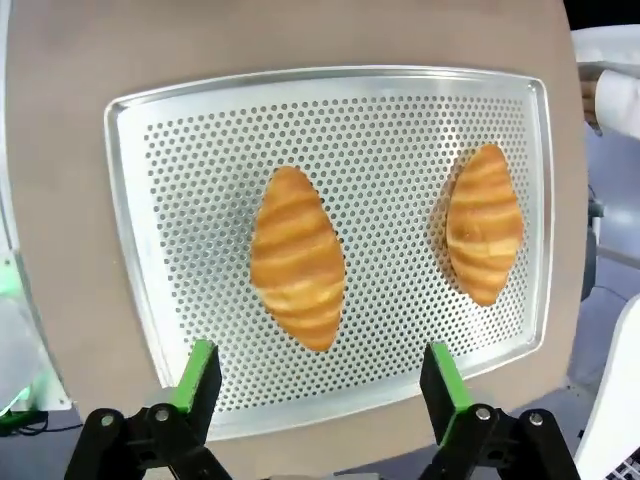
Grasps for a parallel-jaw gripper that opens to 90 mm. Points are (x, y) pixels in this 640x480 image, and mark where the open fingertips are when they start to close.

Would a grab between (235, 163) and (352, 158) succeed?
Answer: No

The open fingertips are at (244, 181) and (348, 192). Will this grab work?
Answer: No

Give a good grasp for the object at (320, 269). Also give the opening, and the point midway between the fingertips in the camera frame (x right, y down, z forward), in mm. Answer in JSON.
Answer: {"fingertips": [[235, 264], [352, 262]], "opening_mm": 90, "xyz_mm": [-20, 12, 274]}

